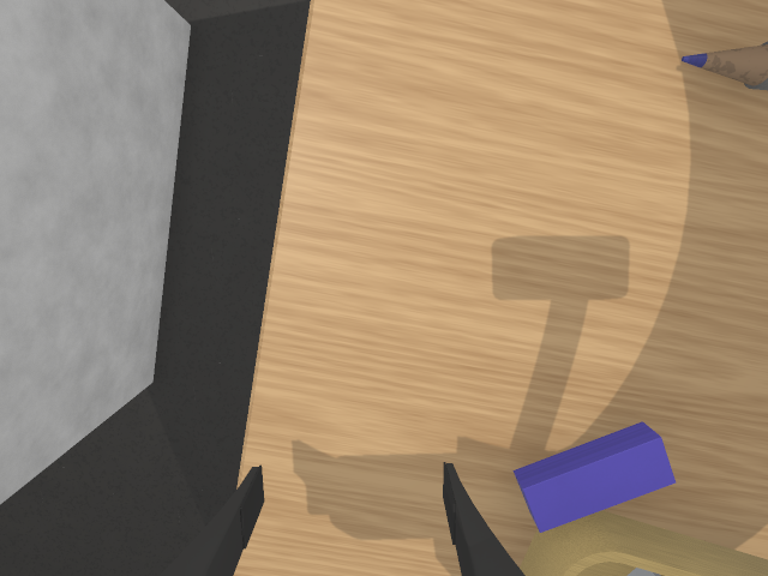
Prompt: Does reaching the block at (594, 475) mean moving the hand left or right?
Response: right

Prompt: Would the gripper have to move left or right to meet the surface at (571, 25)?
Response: right

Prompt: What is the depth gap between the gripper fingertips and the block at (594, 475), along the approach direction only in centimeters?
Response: 1.6 cm

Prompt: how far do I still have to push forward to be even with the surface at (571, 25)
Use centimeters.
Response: 3.1 cm

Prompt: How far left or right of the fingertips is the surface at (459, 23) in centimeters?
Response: right by 4.3 cm

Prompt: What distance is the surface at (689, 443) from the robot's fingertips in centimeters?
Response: 16.5 cm

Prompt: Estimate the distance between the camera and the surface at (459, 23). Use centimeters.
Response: 17.8 cm

